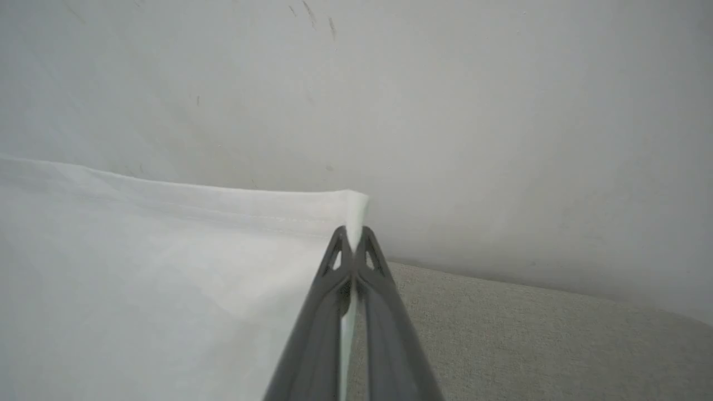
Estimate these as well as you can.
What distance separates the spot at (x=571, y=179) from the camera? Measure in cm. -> roughly 26.6 centimeters
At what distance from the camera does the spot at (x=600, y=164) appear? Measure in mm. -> roughly 248 millimeters
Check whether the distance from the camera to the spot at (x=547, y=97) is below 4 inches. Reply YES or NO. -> NO
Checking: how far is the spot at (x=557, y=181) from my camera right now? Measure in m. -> roughly 0.271 meters
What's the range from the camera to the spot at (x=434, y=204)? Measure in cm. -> roughly 33.4 centimeters
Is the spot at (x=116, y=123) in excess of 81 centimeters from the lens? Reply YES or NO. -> NO
